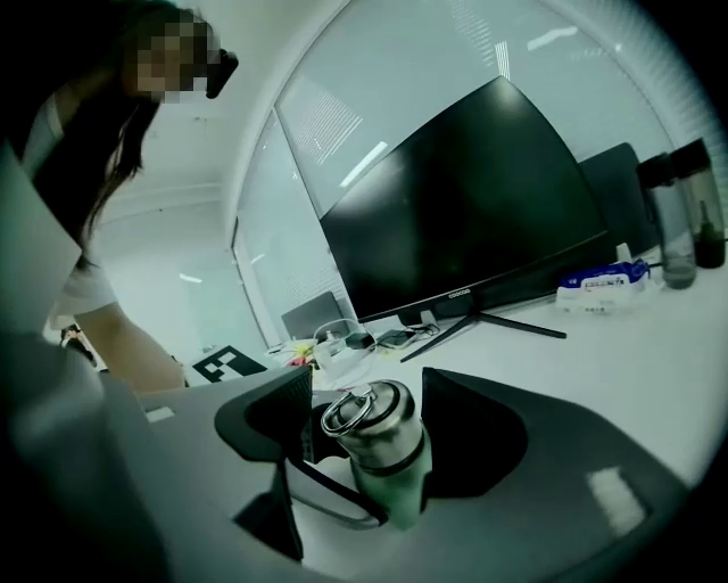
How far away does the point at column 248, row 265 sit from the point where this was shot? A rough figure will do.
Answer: 183 centimeters
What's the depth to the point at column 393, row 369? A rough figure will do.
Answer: 36 centimeters
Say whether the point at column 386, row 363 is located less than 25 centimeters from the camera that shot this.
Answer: No
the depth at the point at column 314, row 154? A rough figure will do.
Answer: 68 centimeters
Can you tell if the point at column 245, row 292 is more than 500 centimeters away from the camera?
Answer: No
